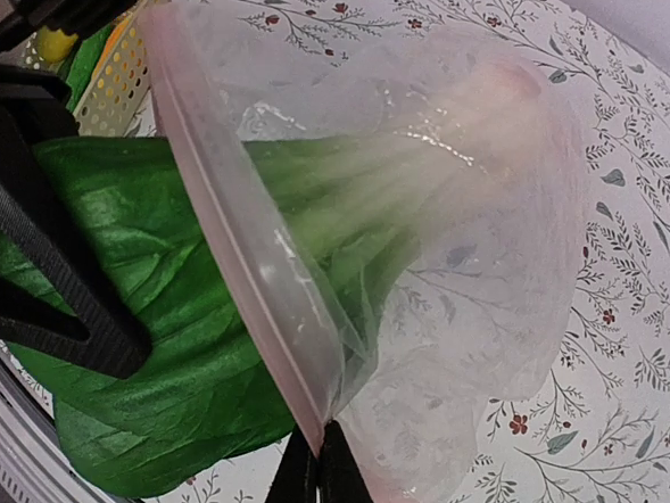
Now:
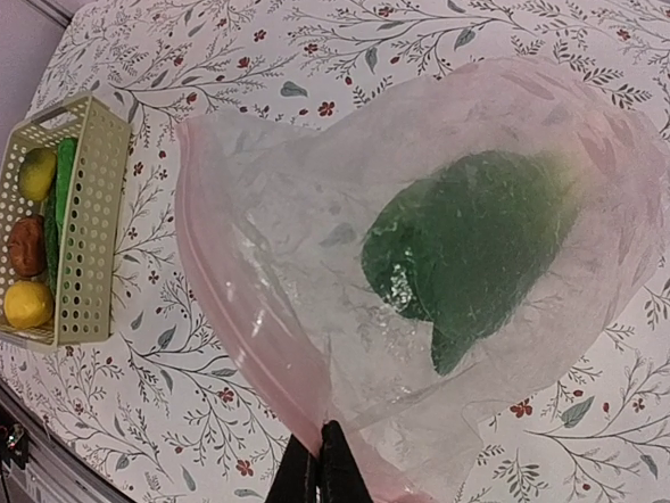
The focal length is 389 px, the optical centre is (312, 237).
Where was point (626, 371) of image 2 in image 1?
[607, 416]
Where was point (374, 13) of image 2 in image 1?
[483, 18]
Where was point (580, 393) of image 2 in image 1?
[568, 425]
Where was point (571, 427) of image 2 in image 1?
[553, 454]
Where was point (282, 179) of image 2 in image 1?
[361, 135]
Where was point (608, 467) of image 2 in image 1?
[570, 498]
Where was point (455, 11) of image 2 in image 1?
[554, 51]
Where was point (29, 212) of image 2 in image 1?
hidden
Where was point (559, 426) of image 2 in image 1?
[543, 450]
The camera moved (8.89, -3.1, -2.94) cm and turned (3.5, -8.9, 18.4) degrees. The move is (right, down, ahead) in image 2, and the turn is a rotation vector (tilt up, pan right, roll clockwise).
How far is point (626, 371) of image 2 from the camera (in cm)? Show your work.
Match in image 1: (607, 416)
Lens distortion: too large to triangulate
Depth by eye ≈ 22.8 cm
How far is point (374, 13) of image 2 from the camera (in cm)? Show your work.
Match in image 1: (483, 18)
Lens distortion: too large to triangulate
Depth by eye ≈ 36.4 cm
